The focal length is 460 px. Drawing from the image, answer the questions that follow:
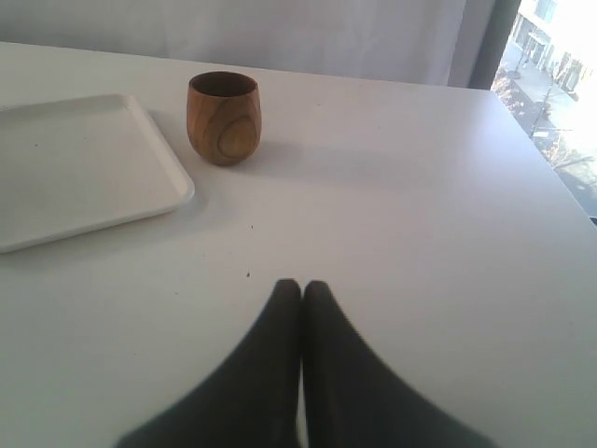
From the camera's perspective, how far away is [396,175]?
508 mm

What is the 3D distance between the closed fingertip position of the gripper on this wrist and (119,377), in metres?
0.21

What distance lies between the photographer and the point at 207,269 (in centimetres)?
36.2

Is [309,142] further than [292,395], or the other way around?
[309,142]

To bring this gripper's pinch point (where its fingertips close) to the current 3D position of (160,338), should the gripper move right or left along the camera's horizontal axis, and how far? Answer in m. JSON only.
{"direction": "left", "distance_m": 0.092}

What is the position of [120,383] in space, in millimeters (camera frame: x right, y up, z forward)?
(-106, -108, 278)

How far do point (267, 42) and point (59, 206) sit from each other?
495 millimetres

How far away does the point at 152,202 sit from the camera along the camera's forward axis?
427 millimetres

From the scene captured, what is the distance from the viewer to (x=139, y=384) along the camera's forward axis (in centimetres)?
27.8

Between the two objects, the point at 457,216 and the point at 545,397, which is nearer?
the point at 545,397

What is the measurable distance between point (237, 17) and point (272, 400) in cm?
78.2

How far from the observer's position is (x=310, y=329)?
3.63 inches

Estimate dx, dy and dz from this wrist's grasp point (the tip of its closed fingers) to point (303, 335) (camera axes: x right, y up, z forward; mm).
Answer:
(0, 7, -27)

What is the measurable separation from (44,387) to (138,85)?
1.578ft

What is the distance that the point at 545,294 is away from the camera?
370mm

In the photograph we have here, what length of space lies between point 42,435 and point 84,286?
11.1 centimetres

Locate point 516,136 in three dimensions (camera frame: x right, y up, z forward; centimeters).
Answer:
(28.9, 8.7, 61.3)

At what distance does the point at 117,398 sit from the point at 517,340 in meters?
0.27

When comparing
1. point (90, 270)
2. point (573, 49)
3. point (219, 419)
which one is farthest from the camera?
point (573, 49)

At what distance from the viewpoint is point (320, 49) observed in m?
0.80

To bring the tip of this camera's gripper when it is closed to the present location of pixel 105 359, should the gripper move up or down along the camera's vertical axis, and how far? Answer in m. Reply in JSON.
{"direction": "down", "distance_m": 0.064}

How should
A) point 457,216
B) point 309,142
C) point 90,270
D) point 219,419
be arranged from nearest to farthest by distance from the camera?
point 219,419, point 90,270, point 457,216, point 309,142

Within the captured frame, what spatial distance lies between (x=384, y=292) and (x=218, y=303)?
0.13 meters

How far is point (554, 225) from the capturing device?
0.45 m

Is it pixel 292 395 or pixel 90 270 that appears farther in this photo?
pixel 90 270

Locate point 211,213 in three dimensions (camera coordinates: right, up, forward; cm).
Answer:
(-7.9, -1.0, 42.2)

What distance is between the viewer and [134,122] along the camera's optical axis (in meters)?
0.56
